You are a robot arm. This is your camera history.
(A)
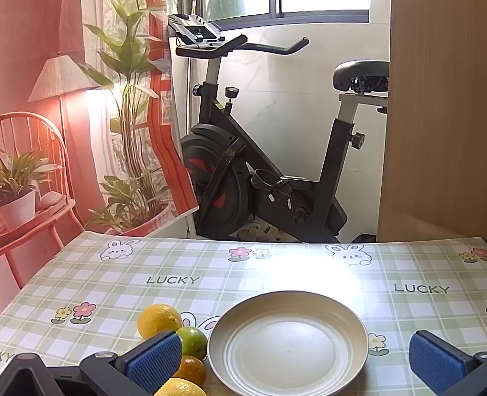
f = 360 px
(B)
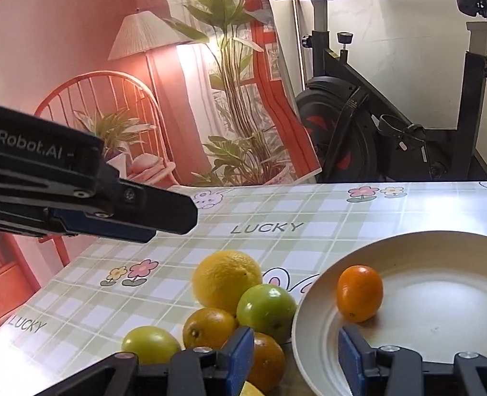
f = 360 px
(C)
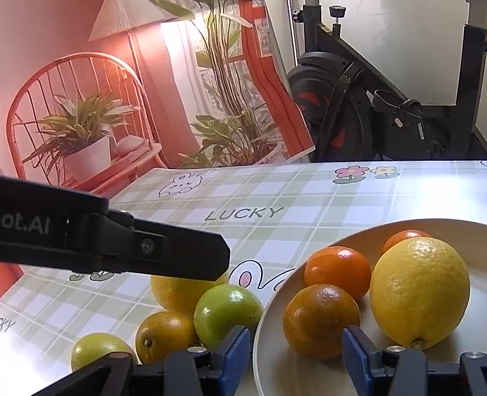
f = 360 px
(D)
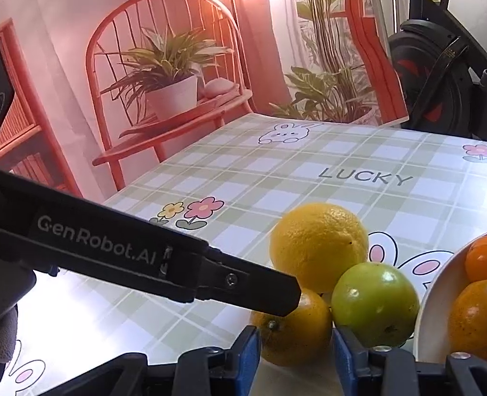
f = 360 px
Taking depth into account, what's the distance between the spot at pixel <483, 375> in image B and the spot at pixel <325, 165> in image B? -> 50.2in
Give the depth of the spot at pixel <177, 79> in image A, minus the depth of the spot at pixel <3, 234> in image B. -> 32.0in
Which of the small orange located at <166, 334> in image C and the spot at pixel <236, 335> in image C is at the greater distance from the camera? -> the small orange located at <166, 334> in image C
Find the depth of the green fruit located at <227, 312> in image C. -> 7.7in
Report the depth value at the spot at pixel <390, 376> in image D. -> 2.8in
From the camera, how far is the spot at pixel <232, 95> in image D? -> 36.3in
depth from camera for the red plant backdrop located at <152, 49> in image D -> 30.8in
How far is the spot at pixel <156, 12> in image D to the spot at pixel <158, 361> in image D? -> 31.0in
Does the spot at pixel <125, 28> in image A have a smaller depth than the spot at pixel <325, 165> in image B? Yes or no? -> yes
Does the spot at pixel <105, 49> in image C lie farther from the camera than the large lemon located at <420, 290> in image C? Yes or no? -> yes
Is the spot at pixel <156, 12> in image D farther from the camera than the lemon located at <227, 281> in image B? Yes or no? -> yes
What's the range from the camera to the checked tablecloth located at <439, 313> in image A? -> 16.7in
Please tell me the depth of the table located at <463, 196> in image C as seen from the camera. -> 11.3in
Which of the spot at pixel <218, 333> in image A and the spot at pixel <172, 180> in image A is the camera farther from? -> the spot at pixel <172, 180> in image A
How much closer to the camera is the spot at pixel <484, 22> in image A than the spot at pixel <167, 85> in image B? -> 20.0in
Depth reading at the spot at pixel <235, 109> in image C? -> 44.6in
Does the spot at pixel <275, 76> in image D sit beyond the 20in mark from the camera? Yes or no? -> yes
